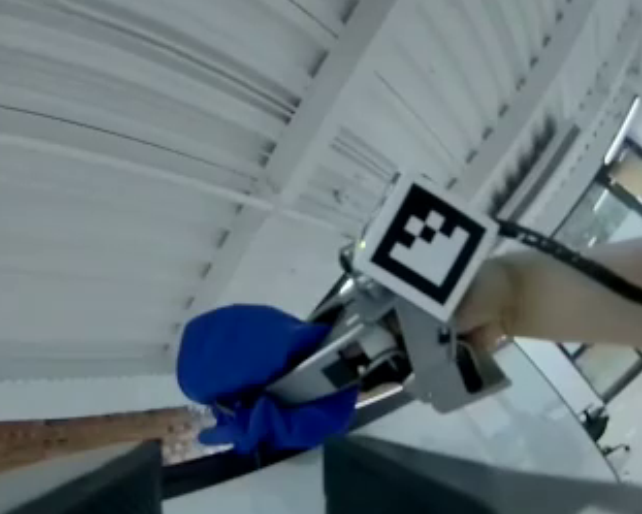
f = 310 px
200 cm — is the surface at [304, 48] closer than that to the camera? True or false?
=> true
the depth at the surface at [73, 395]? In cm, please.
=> about 119.0 cm
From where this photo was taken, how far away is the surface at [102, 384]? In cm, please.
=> about 135.7 cm
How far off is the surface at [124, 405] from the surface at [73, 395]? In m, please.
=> about 0.295 m
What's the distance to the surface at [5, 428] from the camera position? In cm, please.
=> about 81.1 cm
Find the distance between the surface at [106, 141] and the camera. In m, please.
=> about 0.949 m
